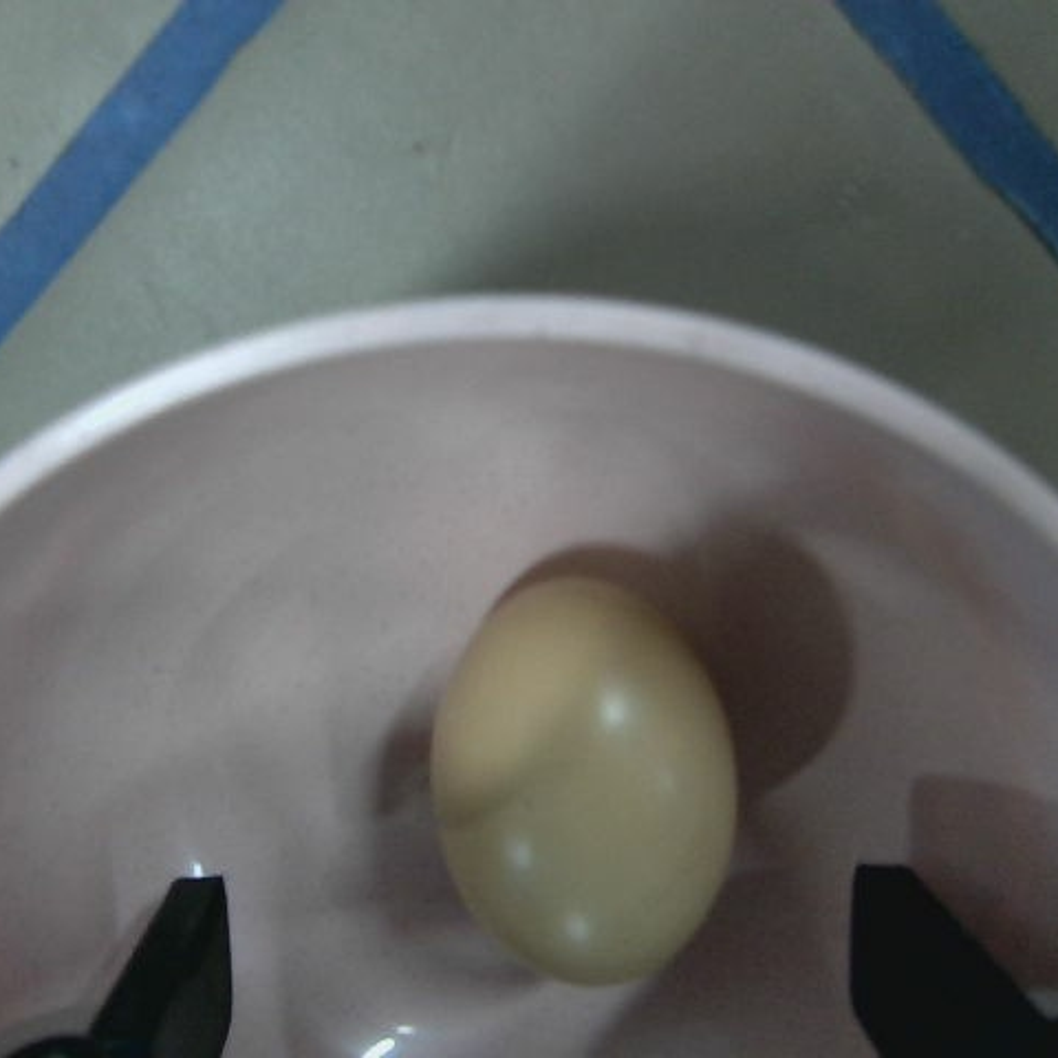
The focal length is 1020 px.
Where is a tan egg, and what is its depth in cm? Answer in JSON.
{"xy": [580, 772], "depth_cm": 13.4}
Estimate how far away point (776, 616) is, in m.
0.14
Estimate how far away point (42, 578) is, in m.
0.12
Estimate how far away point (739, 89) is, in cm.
14.2
